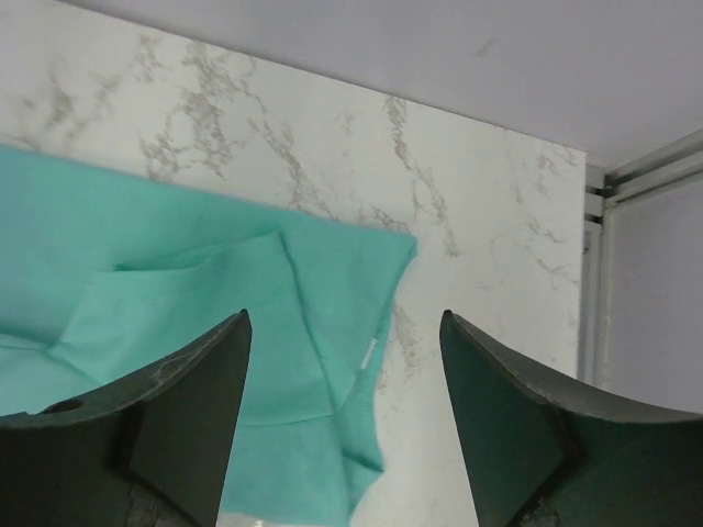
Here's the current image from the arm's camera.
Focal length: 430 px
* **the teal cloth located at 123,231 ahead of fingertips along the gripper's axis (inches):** 5
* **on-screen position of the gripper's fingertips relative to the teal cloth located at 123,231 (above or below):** below
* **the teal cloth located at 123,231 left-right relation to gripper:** left
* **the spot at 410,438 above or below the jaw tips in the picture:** below
